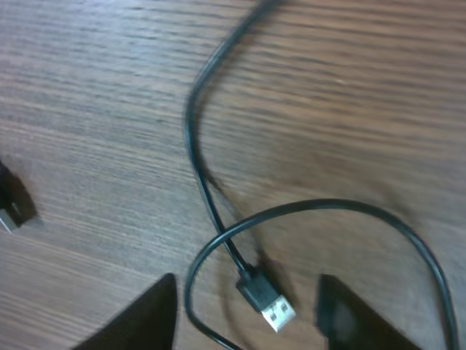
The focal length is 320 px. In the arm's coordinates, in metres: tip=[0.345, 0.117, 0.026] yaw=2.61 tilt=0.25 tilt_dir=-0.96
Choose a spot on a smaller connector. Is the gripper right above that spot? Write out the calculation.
Smaller connector: at (3, 198)
Going straight down, the gripper lands at: (272, 231)
Gap right in the image ≈ -0.136 m
Gap up in the image ≈ 0.002 m
Image right, in the arm's axes = (cos(yaw), sin(yaw)) = (cos(2.61), sin(2.61)) = (-0.862, 0.507)
Image up, in the arm's axes = (-sin(yaw), cos(yaw)) = (-0.507, -0.862)
Move = gap right * image right + gap up * image up = -0.136 * (-0.862, 0.507) + 0.002 * (-0.507, -0.862) = (0.116, -0.071) m
Goal = tip + move = (0.345, 0.117) + (0.116, -0.071) = (0.461, 0.046) m
Length of the move = sqrt(0.116^2 + (-0.071)^2) = 0.136 m
Lined up (within 0.02 m)? 0.136 >= 0.02, so no
